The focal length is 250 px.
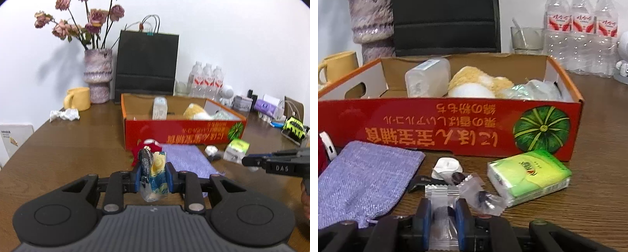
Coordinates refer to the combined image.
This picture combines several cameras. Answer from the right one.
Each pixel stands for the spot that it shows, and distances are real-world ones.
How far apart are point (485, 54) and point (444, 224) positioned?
0.374 m

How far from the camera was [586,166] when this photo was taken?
0.840 feet

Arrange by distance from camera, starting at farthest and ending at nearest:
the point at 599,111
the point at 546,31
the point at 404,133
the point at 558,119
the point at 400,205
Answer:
the point at 546,31
the point at 599,111
the point at 404,133
the point at 558,119
the point at 400,205

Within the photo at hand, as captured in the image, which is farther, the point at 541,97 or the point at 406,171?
the point at 541,97

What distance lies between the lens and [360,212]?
17.8cm

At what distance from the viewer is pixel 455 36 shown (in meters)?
0.556

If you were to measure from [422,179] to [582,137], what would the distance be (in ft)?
0.702

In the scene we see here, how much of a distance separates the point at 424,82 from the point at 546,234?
340mm

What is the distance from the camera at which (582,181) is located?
23.5 centimetres

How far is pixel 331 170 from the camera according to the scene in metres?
0.221

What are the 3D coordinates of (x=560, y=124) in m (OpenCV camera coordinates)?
(0.088, -0.003, 0.242)

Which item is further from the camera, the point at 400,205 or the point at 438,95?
the point at 438,95

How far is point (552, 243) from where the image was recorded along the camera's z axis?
0.072 meters

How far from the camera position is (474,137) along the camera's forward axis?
0.263m

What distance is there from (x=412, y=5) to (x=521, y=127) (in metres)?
0.455

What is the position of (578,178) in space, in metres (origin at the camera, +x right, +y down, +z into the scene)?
(0.109, 0.051, 0.240)

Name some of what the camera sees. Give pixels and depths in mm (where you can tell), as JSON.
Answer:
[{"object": "clear candy wrapper", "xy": [442, 205]}, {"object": "black paper bag", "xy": [445, 1], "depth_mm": 525}, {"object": "red cardboard box", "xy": [442, 124], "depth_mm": 259}, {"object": "green tissue pack", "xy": [528, 177], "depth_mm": 212}, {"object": "purple cloth pouch", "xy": [361, 185], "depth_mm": 211}]

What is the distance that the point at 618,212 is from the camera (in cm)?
19.3
